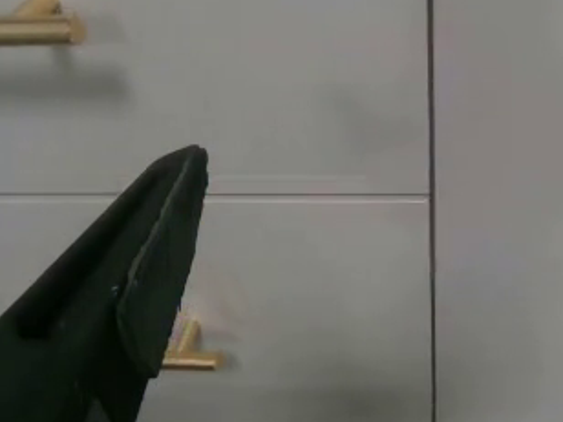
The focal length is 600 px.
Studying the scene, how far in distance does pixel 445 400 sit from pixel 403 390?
3.8 cm

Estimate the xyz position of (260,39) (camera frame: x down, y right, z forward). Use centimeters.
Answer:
(-7.4, -0.8, 25.9)

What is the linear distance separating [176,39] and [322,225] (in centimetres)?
13.0

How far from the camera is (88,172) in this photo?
0.33 m

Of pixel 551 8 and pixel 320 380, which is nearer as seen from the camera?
pixel 551 8

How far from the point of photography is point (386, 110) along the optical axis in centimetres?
27.8

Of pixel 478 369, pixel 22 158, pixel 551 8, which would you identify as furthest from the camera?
pixel 478 369

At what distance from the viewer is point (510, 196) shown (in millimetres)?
309

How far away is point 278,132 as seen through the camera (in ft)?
0.97

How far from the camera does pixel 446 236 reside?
33.6 centimetres

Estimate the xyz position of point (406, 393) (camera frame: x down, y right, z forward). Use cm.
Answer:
(14.5, 10.0, 47.2)

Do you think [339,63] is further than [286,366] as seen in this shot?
No

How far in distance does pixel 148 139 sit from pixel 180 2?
7.9cm

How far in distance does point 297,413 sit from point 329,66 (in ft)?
1.12

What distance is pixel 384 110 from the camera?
0.912 feet

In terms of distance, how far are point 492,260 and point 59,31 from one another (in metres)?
0.26

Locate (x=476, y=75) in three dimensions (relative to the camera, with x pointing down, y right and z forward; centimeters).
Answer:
(-6.1, 8.8, 25.8)

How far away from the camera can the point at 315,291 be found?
0.39m

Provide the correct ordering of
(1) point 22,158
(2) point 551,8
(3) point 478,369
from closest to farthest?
1. (2) point 551,8
2. (1) point 22,158
3. (3) point 478,369

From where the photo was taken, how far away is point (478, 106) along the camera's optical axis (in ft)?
0.89

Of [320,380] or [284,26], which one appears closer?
[284,26]

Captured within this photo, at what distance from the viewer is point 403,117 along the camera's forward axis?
0.28m

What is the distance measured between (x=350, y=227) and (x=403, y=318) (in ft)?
0.32
